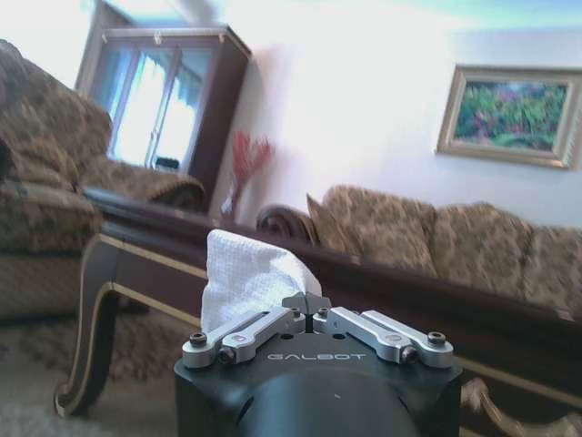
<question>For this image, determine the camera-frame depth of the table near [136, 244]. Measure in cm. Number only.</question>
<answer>75.4</answer>
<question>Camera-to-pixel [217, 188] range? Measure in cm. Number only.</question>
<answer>324.6</answer>
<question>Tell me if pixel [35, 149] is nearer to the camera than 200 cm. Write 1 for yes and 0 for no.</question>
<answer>1</answer>
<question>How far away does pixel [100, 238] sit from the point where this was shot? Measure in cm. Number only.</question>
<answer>80.3</answer>
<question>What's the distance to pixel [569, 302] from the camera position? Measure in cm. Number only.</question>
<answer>178.3</answer>
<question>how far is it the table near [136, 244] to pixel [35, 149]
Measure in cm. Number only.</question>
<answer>108.1</answer>
